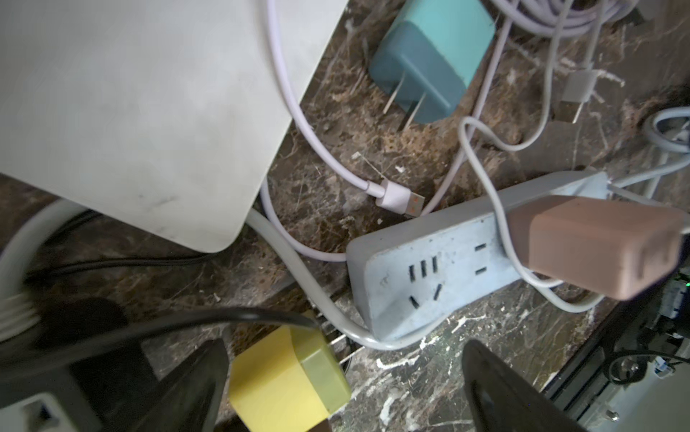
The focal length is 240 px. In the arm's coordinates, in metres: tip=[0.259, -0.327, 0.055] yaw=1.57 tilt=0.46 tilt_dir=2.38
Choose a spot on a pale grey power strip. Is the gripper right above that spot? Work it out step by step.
Pale grey power strip: at (432, 263)
Going straight down, the gripper lands at: (330, 328)
Error right in the image ≈ 0.048 m
Error up in the image ≈ 0.027 m
Image right, in the arm's axes = (cos(yaw), sin(yaw)) = (cos(1.57), sin(1.57)) = (0.001, 1.000)
Image up, in the arm's axes = (-sin(yaw), cos(yaw)) = (-1.000, 0.001)
Move = error right × image right + error up × image up = 0.048 × (0.001, 1.000) + 0.027 × (-1.000, 0.001) = (-0.027, 0.048) m
Goal = tip + move = (0.259, -0.327) + (-0.027, 0.048) = (0.232, -0.279) m
Distance to move = √((-0.027)² + 0.048²) = 0.055 m
Lined up (within 0.02 m)? 0.055 ≥ 0.02, so no
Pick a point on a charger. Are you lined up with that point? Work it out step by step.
Charger: at (435, 44)
Going straight down, the gripper lands at: (330, 328)
Error right in the image ≈ 0.044 m
Error up in the image ≈ 0.115 m
Image right, in the arm's axes = (cos(yaw), sin(yaw)) = (cos(1.57), sin(1.57)) = (0.001, 1.000)
Image up, in the arm's axes = (-sin(yaw), cos(yaw)) = (-1.000, 0.001)
Move = error right × image right + error up × image up = 0.044 × (0.001, 1.000) + 0.115 × (-1.000, 0.001) = (-0.115, 0.044) m
Goal = tip + move = (0.259, -0.327) + (-0.115, 0.044) = (0.144, -0.283) m
Distance to move = √((-0.115)² + 0.044²) = 0.123 m
Lined up (within 0.02 m)? 0.123 ≥ 0.02, so no
